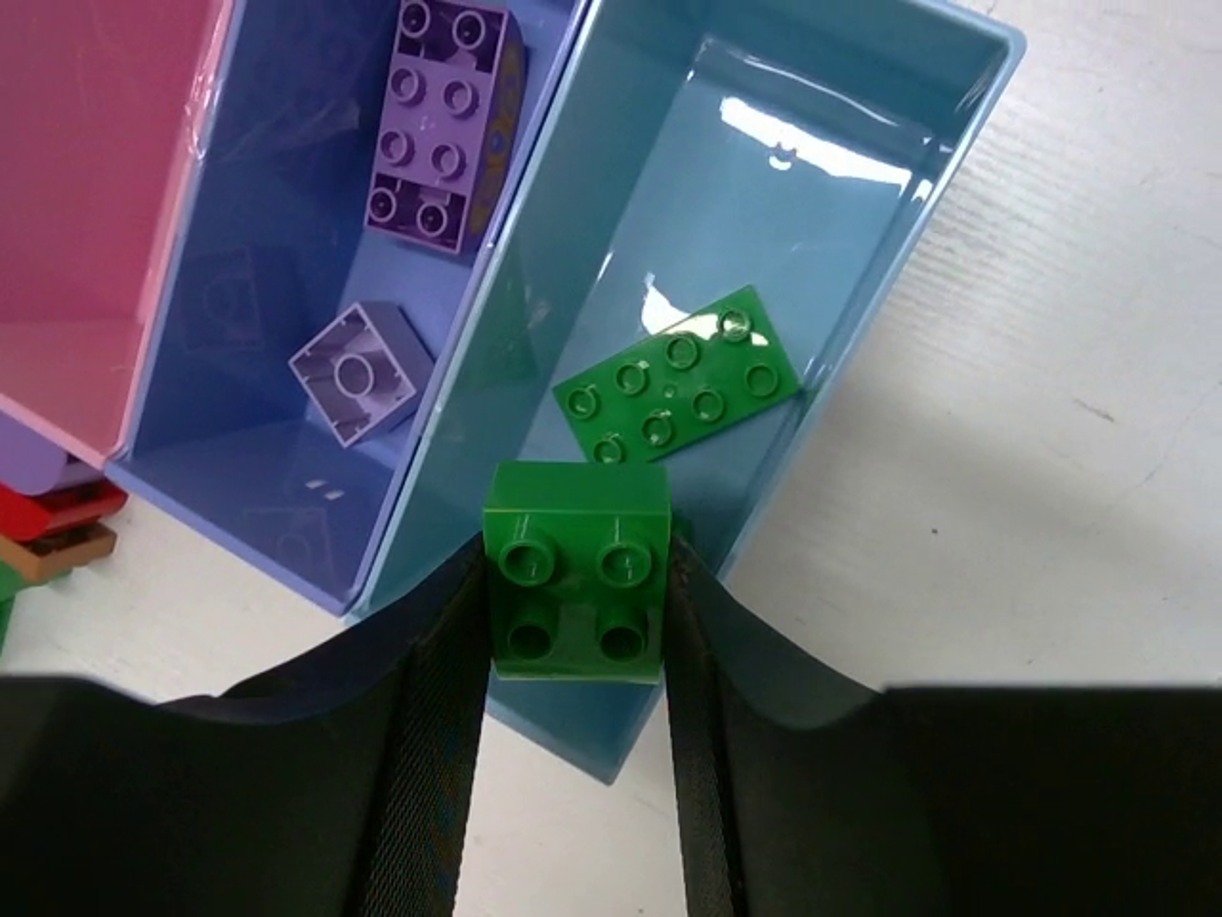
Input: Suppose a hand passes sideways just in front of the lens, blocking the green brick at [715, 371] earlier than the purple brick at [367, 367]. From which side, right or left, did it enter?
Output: Right.
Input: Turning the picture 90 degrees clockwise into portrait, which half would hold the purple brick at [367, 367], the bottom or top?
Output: Top.
